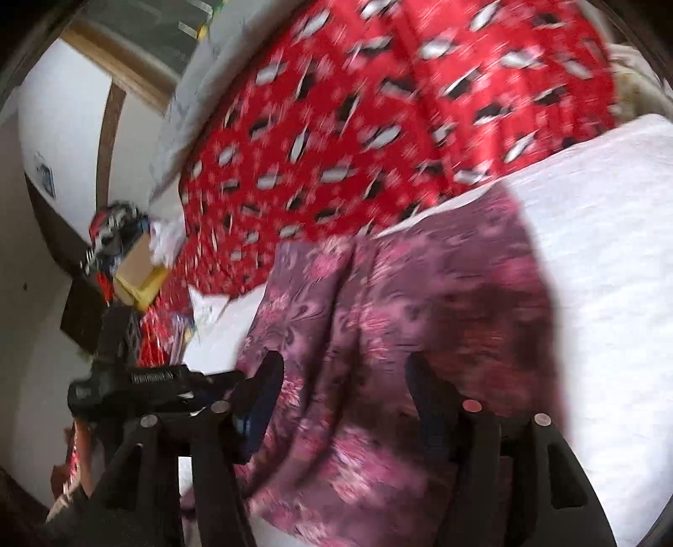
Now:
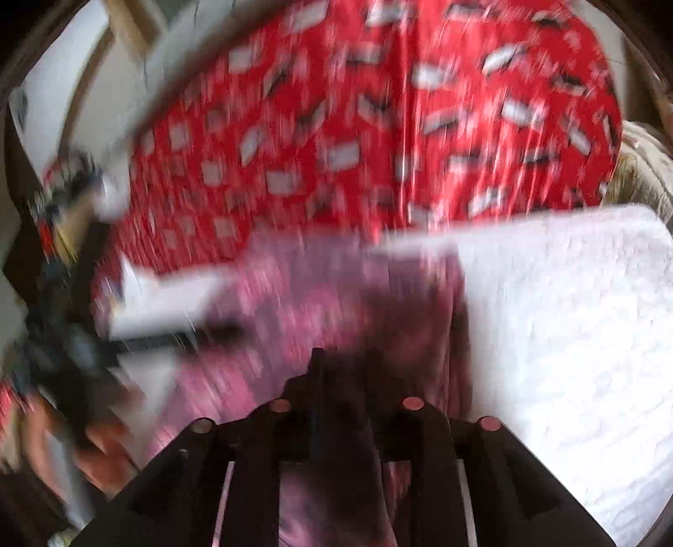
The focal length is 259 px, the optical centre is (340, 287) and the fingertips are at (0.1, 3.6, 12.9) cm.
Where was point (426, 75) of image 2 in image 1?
[429, 46]
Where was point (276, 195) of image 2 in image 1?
[332, 184]
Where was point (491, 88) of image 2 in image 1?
[487, 44]
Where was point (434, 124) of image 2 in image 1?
[450, 87]
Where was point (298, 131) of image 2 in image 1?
[338, 123]
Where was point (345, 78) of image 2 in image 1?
[364, 67]
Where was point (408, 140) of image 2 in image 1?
[435, 107]
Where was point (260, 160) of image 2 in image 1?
[310, 156]
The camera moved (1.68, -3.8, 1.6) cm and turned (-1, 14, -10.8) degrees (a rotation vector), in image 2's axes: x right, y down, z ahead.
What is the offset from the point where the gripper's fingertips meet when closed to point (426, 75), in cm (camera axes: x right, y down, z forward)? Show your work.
Match in image 1: (429, 46)
Lens distortion: too large to triangulate
Depth ≈ 17.2 cm
Right of the camera ≈ 8.0 cm
Down from the camera ≈ -19.9 cm
Offset = (right, down, depth) - fingertips = (8.0, -19.9, 17.2) - (0.1, 3.6, 12.9) = (7.9, -23.5, 4.3) cm
Between the fingers? no
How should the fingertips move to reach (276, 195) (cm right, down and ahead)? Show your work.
Match in image 1: (332, 184)
Lens distortion: small
Corrected for the turn = (332, 184) rotated by (1, -14, 10.8) degrees = (288, 170)
Disparity in y = 170 - 195 = -25 px
Pixels from centre = 170 - 287 = -117 px
Depth = (focal length * move down - pixels from centre * move ahead) / disparity = (259 * (-3.8) - (-117) * 1.6) / (-25) = (-984.2 - (-187.2)) / (-25) = -797 / (-25) = 31.9 cm
Right of the camera ≈ -8.4 cm
Down from the camera ≈ -12.2 cm
Offset = (right, down, depth) - fingertips = (-8.4, -12.2, 31.9) - (0.1, 3.6, 12.9) = (-8.5, -15.8, 19.0) cm
Between the fingers? no
